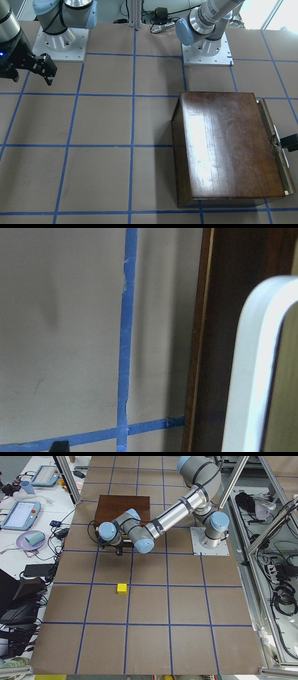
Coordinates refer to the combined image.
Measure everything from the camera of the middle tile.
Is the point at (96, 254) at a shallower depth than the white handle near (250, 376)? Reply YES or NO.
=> NO
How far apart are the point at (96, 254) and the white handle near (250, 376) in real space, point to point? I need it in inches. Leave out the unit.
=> 6.0
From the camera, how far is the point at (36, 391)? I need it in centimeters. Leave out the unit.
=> 24.3
